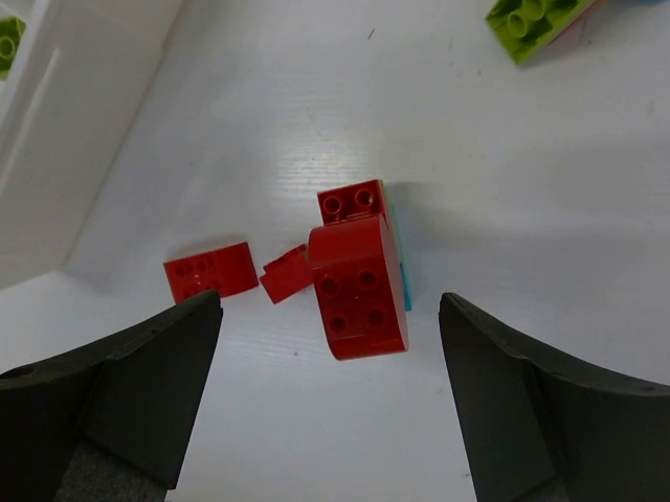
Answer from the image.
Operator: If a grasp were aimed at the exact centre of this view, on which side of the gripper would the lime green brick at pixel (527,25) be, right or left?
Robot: right
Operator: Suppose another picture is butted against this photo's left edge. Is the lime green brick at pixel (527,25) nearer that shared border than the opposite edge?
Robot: no
